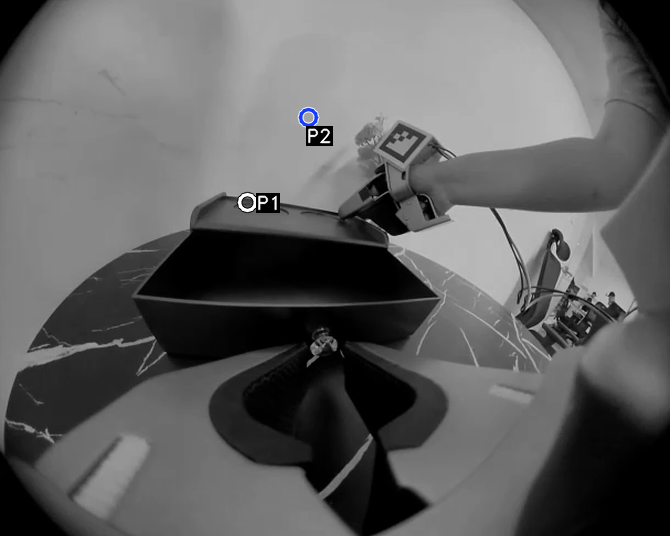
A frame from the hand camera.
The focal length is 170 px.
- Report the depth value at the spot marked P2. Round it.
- 36 cm.
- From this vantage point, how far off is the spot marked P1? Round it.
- 24 cm.
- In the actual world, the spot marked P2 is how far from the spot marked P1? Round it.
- 34 cm.
